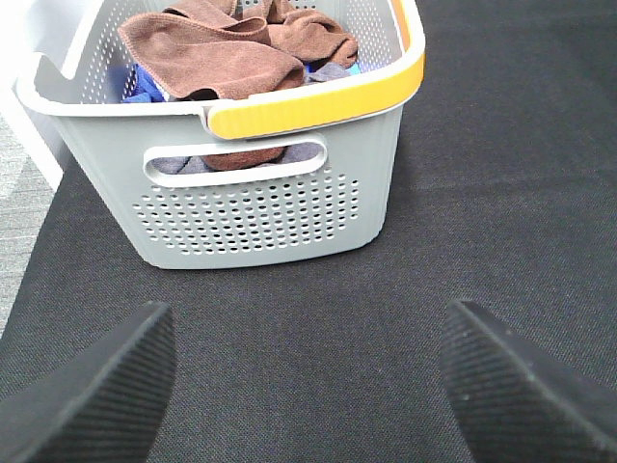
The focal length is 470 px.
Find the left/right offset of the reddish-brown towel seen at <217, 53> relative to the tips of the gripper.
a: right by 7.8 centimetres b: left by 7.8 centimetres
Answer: b
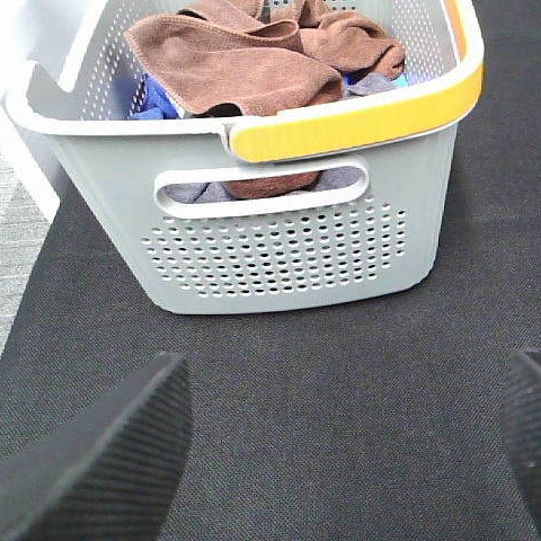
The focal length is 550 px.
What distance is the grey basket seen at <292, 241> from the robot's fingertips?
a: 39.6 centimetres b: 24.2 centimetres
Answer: b
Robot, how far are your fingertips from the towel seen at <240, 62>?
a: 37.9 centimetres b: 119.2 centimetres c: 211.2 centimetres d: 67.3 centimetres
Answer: a
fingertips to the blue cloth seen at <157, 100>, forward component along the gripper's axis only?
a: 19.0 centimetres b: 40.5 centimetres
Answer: b
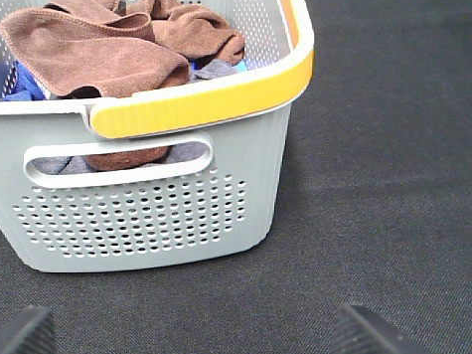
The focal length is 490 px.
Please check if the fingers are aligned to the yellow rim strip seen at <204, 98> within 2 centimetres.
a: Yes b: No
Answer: b
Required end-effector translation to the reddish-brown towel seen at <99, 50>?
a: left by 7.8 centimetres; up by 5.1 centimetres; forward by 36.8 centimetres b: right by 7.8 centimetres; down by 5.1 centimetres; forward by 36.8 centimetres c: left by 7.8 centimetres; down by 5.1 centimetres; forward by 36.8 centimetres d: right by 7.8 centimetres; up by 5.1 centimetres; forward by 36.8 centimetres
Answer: a
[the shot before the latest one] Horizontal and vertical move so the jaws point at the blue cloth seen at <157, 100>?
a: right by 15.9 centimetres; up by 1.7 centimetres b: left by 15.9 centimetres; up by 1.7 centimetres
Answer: b
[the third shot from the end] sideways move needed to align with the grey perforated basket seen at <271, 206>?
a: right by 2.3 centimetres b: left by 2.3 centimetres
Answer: b
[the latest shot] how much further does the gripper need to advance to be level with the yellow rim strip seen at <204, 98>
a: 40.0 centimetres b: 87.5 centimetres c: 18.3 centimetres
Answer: c
